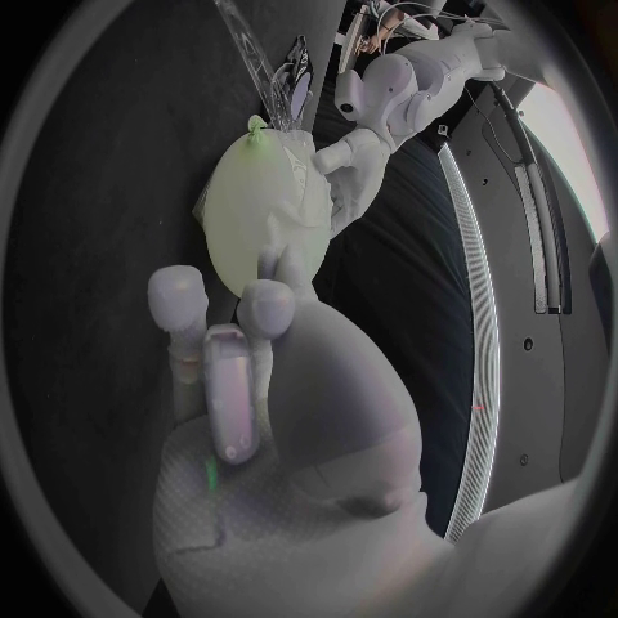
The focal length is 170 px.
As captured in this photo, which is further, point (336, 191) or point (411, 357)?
point (411, 357)

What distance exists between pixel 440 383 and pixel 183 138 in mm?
1331

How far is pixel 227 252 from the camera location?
14.9 centimetres

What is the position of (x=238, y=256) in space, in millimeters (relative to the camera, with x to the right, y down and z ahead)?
(-59, -38, 148)

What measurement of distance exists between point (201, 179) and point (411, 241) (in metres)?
1.272

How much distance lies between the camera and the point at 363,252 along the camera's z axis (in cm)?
92.9

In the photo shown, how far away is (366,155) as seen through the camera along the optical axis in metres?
0.184

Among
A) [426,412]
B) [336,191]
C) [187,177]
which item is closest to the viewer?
[187,177]

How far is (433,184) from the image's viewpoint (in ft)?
4.542

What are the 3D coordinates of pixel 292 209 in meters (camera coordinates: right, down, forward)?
(-0.009, -0.068, 0.138)

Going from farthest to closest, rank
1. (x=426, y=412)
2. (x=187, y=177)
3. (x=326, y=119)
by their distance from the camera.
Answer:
(x=326, y=119), (x=426, y=412), (x=187, y=177)

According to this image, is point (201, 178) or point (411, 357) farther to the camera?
point (411, 357)

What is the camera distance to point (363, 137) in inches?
6.91

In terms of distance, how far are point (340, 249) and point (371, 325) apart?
14.32 inches

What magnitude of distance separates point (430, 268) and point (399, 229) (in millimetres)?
322

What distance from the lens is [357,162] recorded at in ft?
0.628

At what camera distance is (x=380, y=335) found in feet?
2.776

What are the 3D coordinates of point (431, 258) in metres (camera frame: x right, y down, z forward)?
(0.953, -0.301, 1.064)

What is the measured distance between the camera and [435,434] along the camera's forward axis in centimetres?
78.1

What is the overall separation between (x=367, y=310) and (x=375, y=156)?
28.77 inches

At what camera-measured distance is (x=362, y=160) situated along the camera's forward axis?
0.190 meters

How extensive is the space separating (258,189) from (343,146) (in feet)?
0.398
